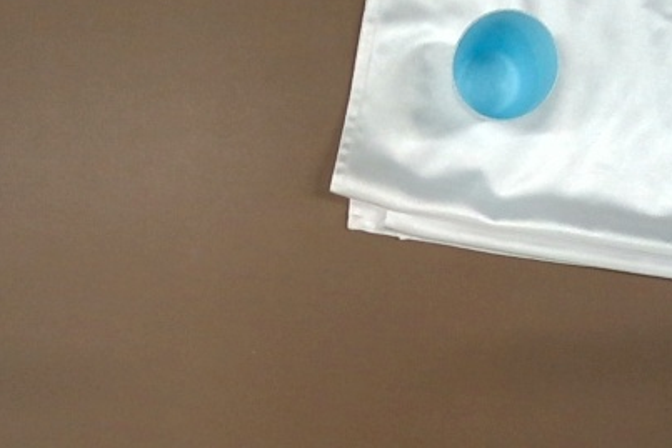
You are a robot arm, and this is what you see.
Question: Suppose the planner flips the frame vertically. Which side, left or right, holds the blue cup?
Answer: right

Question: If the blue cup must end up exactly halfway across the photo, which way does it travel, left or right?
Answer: left

